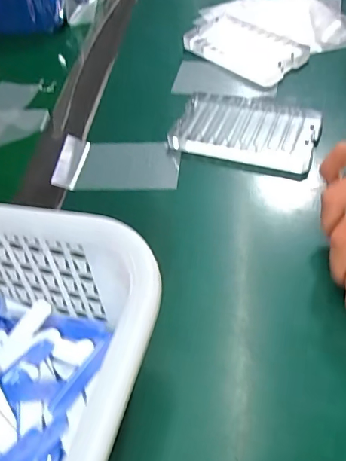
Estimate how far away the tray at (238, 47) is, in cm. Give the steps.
Edges: (195, 24), (297, 69)
Actual span ≈ 11.8 cm
Span in the image = √((297 − 195)² + (69 − 24)²) = 111 px
Focal length ≈ 430 px
Depth = focal length × actual span / span in the image = 430 × 11.8 / 111 = 45.7 cm
